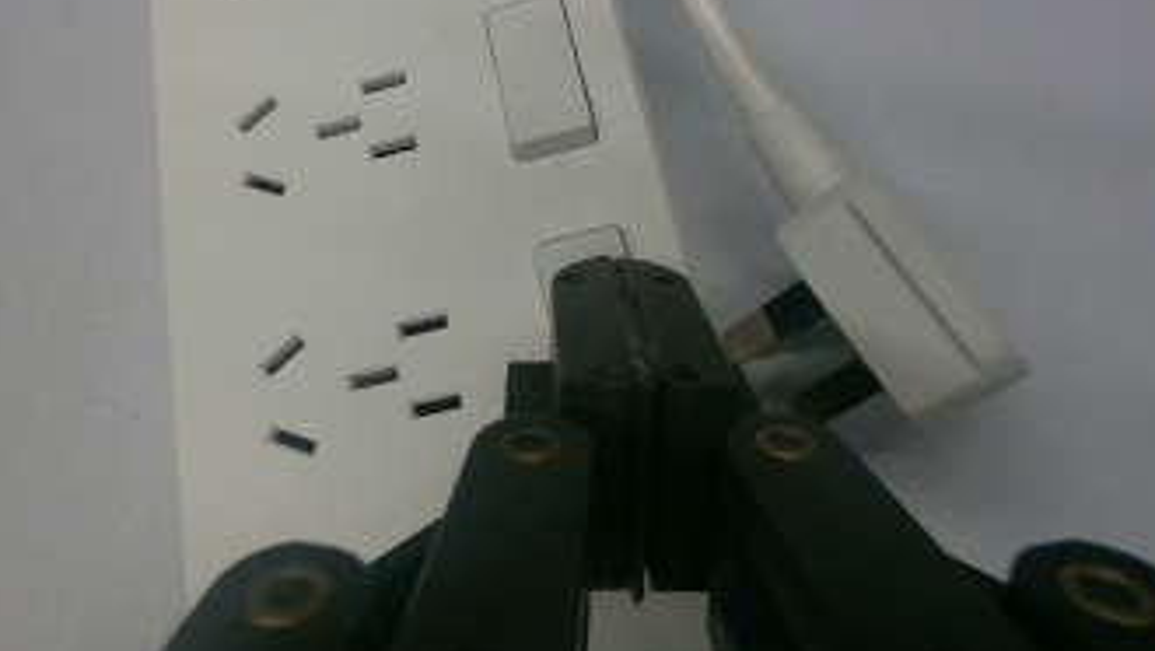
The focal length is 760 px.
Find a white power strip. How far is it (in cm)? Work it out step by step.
Pixel: (383, 183)
Edges: (164, 227), (664, 198)
Size in the image = √((664 - 164)² + (227 - 198)²) = 501 px
Real size ≈ 8.5 cm
Depth = focal length · real size / size in the image = 760 · 8.5 / 501 = 12.9 cm
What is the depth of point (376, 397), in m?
0.12
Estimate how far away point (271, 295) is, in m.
0.12
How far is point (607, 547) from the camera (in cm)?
7.8
